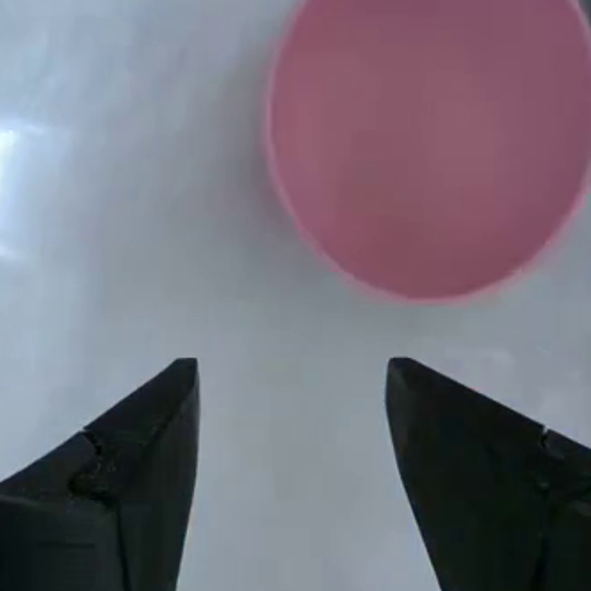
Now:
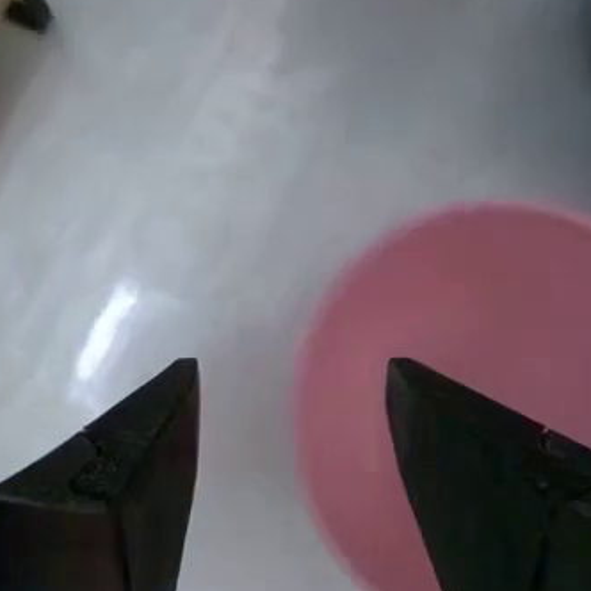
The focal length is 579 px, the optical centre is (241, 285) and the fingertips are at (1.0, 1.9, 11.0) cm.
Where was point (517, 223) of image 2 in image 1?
out of view
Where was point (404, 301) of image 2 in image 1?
[351, 50]
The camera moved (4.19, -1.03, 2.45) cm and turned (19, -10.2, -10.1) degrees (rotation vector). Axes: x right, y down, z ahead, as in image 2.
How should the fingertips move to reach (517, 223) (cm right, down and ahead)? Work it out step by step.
Same point in image 1: out of view, so can't triangulate
Depth: about 22.5 cm
Right of the camera = (x - centre x) * depth / focal length = (517 - 241) * 22.5 / 579 = 10.7 cm
Down from the camera = (y - centre y) * depth / focal length = (223 - 285) * 22.5 / 579 = -2.4 cm
Offset = (right, down, depth) - fingertips = (10.7, -2.4, 22.5) - (1.0, 1.9, 11.0) = (9.7, -4.3, 11.5) cm
Would the fingertips close on that exact spot? no
